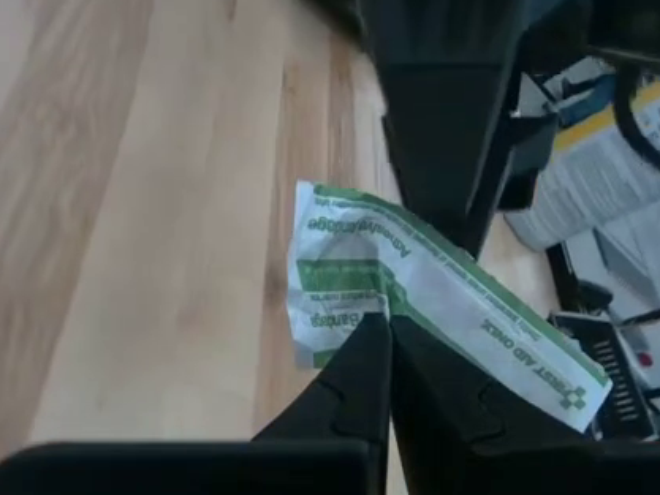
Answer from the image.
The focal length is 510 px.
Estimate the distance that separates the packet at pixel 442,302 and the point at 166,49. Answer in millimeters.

roughly 238 mm

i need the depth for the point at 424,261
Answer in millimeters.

roughly 113 mm

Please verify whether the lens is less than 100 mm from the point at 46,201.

no

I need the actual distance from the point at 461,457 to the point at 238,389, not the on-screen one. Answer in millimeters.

roughly 183 mm

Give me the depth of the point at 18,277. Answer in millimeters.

roughly 183 mm

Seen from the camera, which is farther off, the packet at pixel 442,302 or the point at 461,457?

the packet at pixel 442,302

